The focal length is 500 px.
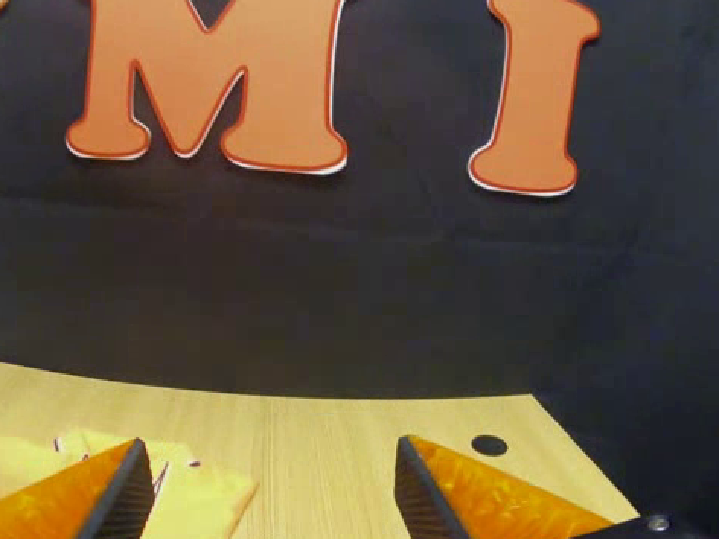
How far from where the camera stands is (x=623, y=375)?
0.71 meters

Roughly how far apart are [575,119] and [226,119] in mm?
430

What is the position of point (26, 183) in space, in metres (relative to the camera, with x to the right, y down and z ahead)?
(-0.416, -0.122, 0.504)

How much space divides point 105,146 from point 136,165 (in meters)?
0.05

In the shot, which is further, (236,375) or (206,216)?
(236,375)

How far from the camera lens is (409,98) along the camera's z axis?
0.52 meters

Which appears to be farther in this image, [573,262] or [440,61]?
[573,262]

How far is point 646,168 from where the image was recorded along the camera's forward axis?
0.59m

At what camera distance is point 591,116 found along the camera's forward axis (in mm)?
553

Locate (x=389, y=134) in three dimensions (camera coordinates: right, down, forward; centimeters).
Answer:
(3.8, -17.2, 53.7)

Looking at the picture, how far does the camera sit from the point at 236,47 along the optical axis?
477mm

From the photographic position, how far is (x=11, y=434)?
45.5 cm

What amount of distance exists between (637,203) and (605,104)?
16.1 centimetres

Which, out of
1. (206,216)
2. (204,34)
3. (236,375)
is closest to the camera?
(204,34)

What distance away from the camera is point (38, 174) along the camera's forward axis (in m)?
0.50

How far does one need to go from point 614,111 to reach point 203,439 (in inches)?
27.82

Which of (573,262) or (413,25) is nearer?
(413,25)

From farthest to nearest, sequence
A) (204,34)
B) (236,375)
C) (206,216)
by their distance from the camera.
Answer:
(236,375), (206,216), (204,34)

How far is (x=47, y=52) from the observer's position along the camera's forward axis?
0.45 metres

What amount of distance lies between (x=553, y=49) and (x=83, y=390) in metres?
0.81

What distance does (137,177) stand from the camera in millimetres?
521

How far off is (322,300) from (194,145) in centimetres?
26.6

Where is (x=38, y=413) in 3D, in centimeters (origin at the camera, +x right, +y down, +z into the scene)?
(-40.5, 22.4, 51.1)
